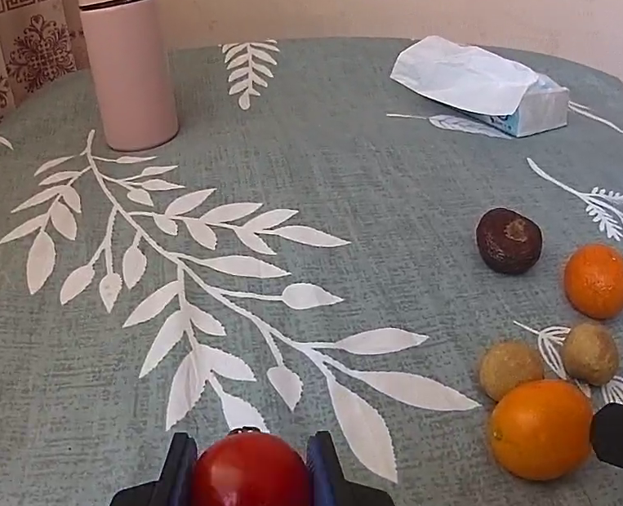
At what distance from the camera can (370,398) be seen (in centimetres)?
19.6

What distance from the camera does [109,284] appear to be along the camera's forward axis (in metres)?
0.249

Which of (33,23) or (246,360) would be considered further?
(33,23)

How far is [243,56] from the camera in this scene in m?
0.538

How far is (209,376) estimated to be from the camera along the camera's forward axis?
20.3 centimetres

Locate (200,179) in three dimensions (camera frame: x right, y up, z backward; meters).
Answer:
(-0.075, 0.051, -0.337)

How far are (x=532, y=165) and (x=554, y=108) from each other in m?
0.104

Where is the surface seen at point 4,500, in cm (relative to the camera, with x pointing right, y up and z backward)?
(-11.1, -8.8, -14.1)

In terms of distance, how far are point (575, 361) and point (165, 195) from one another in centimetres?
25.9

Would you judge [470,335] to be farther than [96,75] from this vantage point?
No

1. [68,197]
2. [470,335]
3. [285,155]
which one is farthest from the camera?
[285,155]

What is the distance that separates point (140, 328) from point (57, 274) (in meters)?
0.071

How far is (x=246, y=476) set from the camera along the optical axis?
0.096 meters

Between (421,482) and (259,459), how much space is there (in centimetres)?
8.9

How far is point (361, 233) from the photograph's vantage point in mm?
292

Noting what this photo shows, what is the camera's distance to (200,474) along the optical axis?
9.8 cm

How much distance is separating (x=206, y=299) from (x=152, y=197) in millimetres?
112

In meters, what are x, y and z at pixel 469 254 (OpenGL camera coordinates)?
(0.090, 0.001, -0.277)

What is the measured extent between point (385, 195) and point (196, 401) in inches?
7.53

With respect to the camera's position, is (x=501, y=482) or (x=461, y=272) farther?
(x=461, y=272)

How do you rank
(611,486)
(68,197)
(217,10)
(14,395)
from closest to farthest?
(611,486)
(14,395)
(68,197)
(217,10)

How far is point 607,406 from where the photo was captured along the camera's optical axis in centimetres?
13.5

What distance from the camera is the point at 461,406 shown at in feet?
0.632
